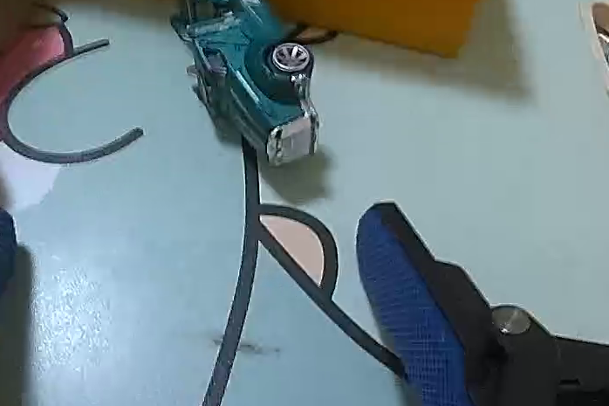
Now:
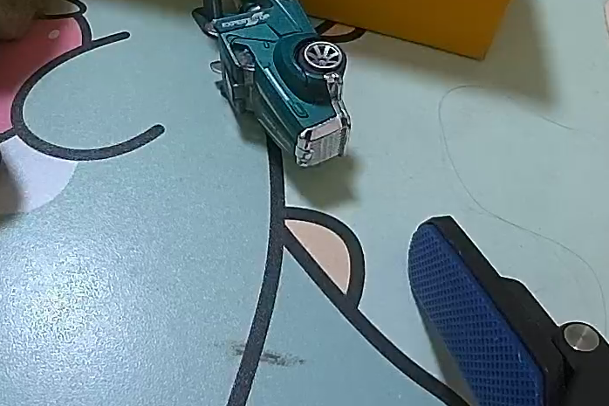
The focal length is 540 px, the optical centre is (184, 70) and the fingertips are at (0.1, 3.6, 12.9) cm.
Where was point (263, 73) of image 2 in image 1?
[235, 76]
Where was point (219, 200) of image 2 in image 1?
[197, 198]
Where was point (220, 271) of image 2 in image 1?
[197, 266]
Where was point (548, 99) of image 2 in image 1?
[522, 93]
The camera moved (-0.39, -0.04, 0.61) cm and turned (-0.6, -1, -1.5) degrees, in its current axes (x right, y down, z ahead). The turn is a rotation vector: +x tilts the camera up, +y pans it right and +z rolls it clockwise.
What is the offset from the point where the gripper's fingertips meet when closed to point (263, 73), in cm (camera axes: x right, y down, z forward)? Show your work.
Match in image 1: (235, 76)
Lens distortion: small
Without the rotation = (235, 76) rotated by (0.6, 1, 1.5) degrees = (244, 72)
Shift in x = 244 - 263 = -19 px
Pixels from centre = 244 - 184 = 60 px
Depth = (focal length · move right - pixels from centre · move ahead) / shift = (540 · (-0.39) - 60 · 0.61) / (-19) = (-210.6 - 36.6) / (-19) = -247.2 / (-19) = 13.0 cm
Right of the camera = (x - centre x) · depth / focal length = (263 - 184) · 13.0 / 540 = 1.9 cm
Down from the camera = (y - centre y) · depth / focal length = (73 - 70) · 13.0 / 540 = 0.1 cm
From the fingertips = (right, down, depth) - fingertips = (1.9, 0.1, 13.0) - (0.1, 3.6, 12.9) = (1.8, -3.5, 0.1) cm
Would closing now pinch that exact spot? no
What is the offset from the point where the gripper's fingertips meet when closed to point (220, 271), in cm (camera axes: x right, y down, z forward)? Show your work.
Match in image 1: (197, 266)
Lens distortion: small
Without the rotation = (197, 266) rotated by (0.6, 1, 1.5) degrees = (201, 260)
Shift in x = 201 - 220 = -19 px
Pixels from centre = 201 - 184 = 17 px
Depth = (focal length · move right - pixels from centre · move ahead) / shift = (540 · (-0.39) - 17 · 0.61) / (-19) = (-210.6 - 10.37) / (-19) = -220.97 / (-19) = 11.6 cm
Right of the camera ≈ 0.8 cm
Down from the camera ≈ 4.5 cm
From the fingertips = (right, down, depth) - fingertips = (0.8, 4.5, 11.6) - (0.1, 3.6, 12.9) = (0.7, 0.9, -1.3) cm
Would closing now pinch that exact spot? yes
